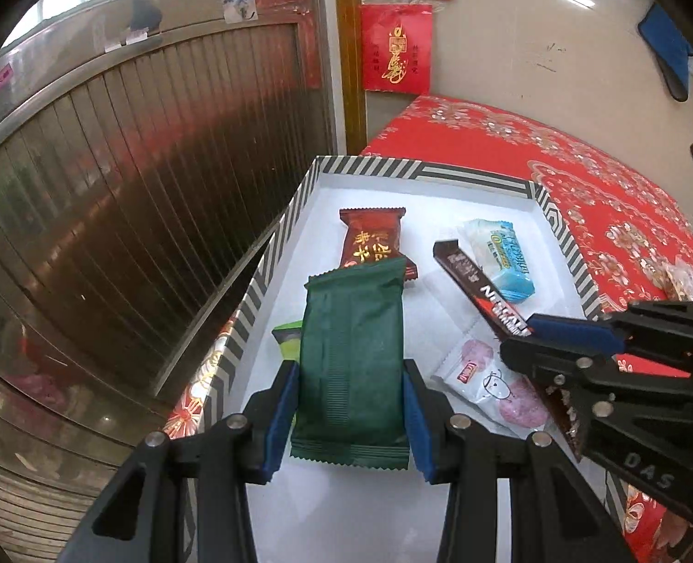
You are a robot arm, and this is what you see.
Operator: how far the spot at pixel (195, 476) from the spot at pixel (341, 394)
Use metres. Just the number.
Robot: 0.07
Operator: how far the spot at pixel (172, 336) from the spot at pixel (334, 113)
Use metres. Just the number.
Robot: 0.62
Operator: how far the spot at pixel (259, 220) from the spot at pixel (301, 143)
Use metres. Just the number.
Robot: 0.21
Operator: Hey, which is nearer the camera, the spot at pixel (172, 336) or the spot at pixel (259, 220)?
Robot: spot at pixel (172, 336)
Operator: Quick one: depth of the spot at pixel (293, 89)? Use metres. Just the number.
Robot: 0.48
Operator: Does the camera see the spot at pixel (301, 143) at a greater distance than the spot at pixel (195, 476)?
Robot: yes
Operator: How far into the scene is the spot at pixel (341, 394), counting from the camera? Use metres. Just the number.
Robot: 0.11
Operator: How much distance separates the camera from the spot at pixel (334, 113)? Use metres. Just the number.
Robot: 0.64
